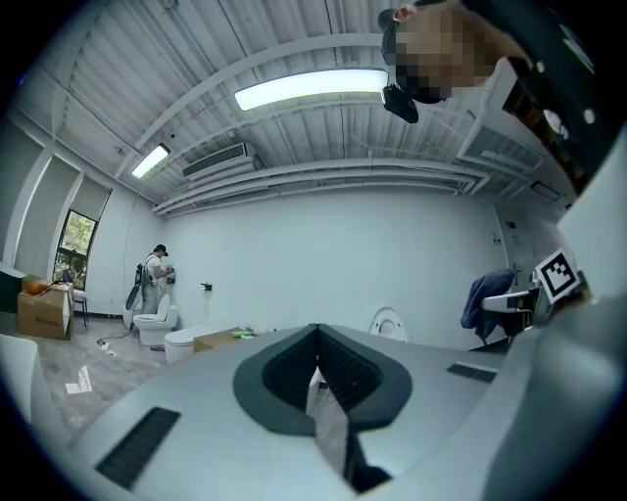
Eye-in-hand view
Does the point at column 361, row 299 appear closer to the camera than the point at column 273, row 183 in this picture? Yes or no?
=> Yes.
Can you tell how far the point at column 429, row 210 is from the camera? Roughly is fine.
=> 1.6m or so.
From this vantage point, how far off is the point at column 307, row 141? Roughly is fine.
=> I'd say 1.6m.
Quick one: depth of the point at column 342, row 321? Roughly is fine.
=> It's about 1.5m away.
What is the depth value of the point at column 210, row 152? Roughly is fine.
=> Its depth is about 1.6m.
